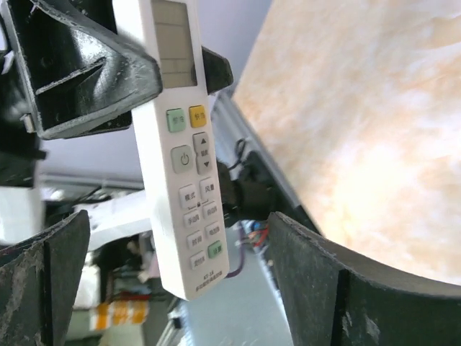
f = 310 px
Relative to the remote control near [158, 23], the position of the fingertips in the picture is lower.
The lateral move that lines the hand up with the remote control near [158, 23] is 0.8cm to the left.
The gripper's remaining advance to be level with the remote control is 5.3cm.
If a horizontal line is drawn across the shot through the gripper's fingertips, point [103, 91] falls above it.
